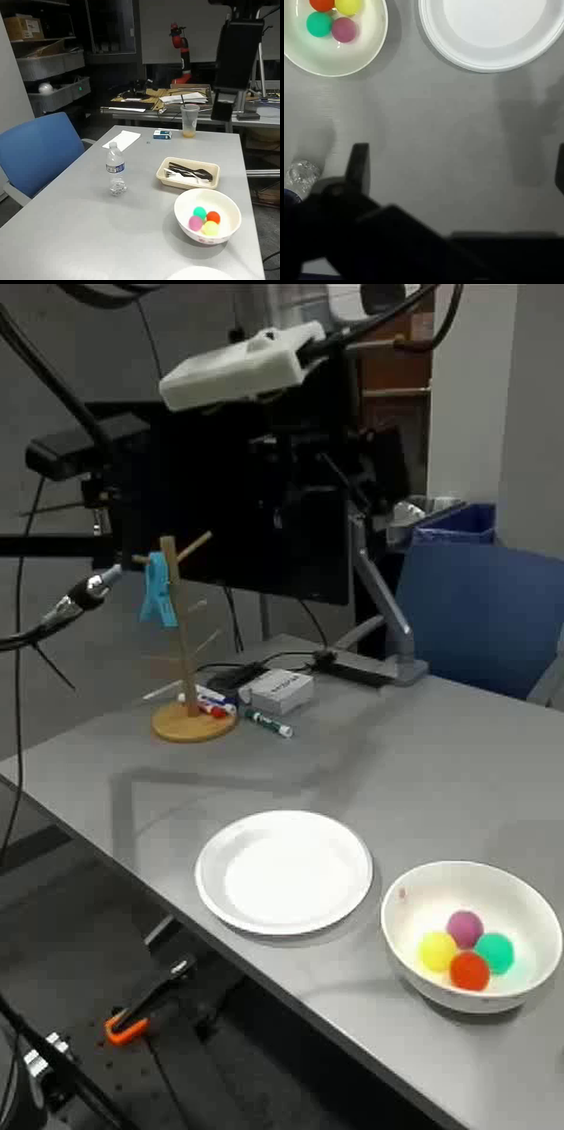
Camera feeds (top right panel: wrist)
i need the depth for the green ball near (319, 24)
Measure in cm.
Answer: 52.9
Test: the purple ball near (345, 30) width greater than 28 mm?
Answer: Yes.
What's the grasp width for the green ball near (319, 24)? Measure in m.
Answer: 0.039
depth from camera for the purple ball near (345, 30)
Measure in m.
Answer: 0.531
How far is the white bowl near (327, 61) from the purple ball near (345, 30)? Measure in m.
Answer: 0.060
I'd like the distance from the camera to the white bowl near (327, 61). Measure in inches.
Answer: 21.8
